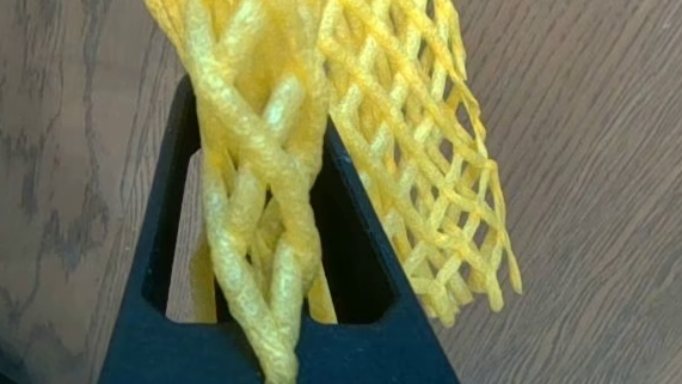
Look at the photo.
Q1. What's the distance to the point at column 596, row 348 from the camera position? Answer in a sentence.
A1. Its depth is about 22.8 inches.

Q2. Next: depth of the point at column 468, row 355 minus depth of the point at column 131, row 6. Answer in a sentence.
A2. The point at column 468, row 355 is farther by 6.8 inches.

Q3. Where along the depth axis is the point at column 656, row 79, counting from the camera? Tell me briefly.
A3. Maybe 18.4 inches.

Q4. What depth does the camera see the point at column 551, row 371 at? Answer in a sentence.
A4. The depth is 23.1 inches.

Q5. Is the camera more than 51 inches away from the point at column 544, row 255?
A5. Nope

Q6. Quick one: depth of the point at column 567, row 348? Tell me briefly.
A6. About 22.7 inches.

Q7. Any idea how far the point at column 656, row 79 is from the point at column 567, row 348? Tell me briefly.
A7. Looks like 8.0 inches.

